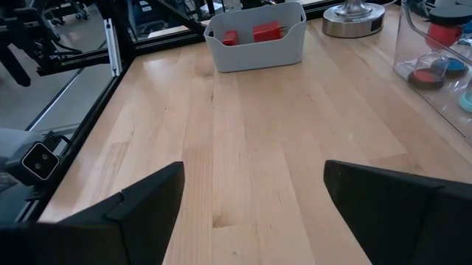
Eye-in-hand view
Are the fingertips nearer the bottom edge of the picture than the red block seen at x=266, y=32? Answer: yes
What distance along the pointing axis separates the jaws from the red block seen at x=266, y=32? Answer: 42.5 cm
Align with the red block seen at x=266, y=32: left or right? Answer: right
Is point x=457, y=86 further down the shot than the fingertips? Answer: no
